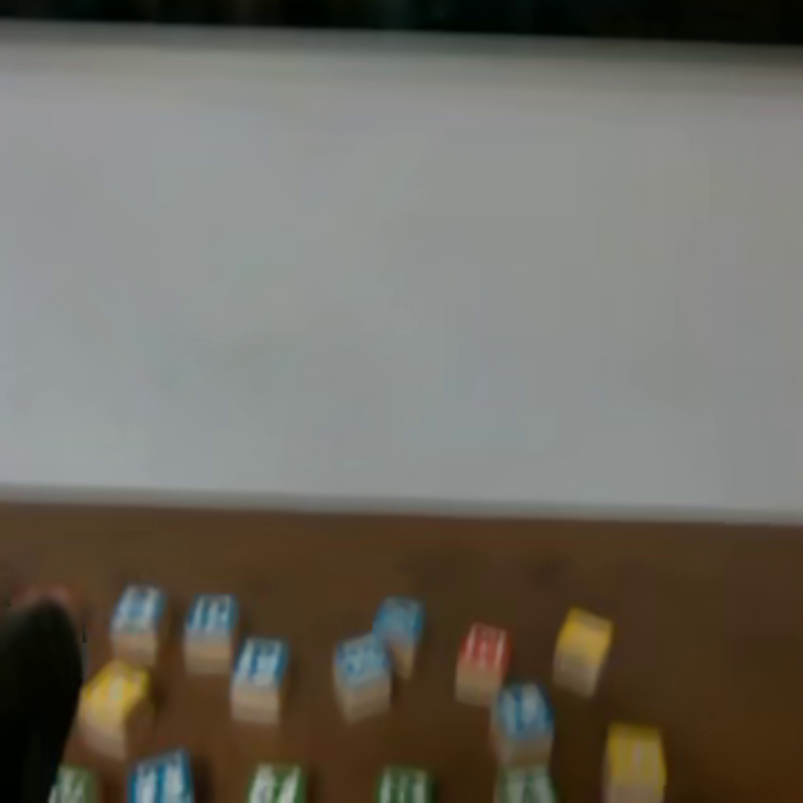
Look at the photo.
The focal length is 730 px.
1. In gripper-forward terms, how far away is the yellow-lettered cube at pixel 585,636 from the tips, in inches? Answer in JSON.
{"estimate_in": 12.1}
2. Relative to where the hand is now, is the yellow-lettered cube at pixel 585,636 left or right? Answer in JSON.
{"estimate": "right"}
